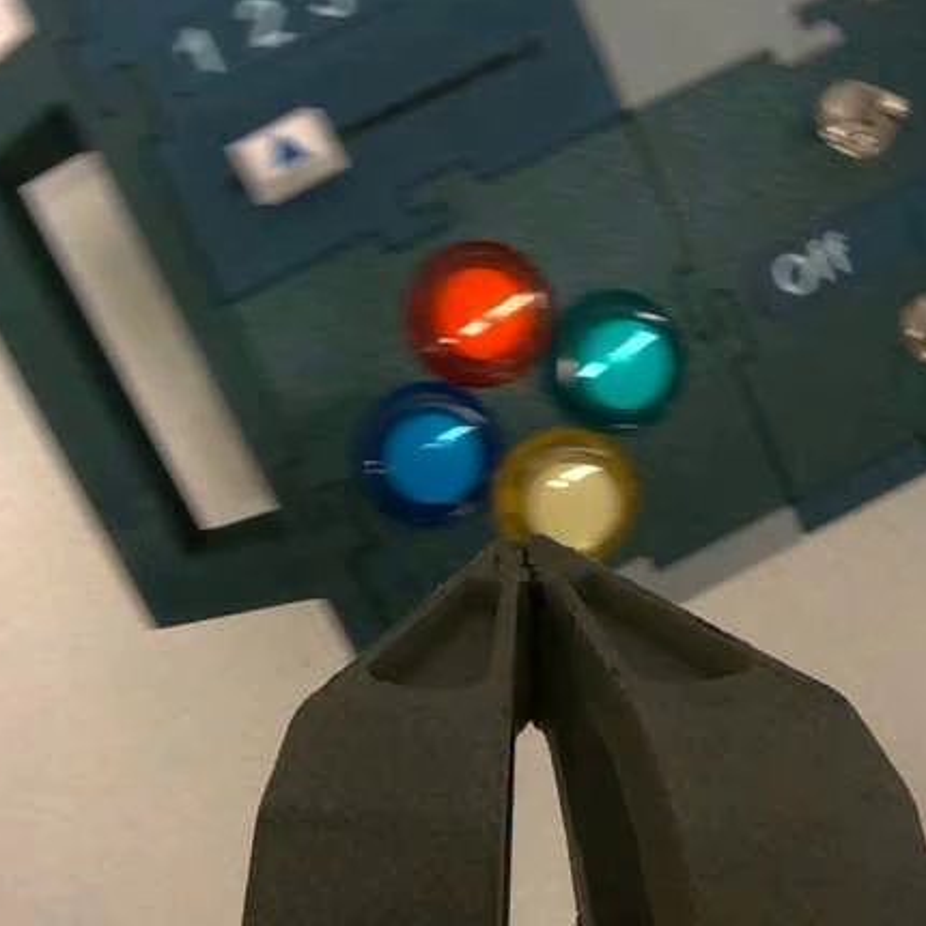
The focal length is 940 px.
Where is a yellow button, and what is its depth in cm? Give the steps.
Location: (567, 489)
Opposite edges: (495, 472), (638, 505)
Apparent span = sqrt((638 - 495)**2 + (505 - 472)**2) = 147 px
Actual span ~ 3.4 cm
Depth = focal length * actual span / apparent span = 940 * 3.4 / 147 = 21.7 cm
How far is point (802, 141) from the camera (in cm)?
21.7
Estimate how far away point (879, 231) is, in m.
0.221
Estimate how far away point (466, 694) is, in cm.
8.7
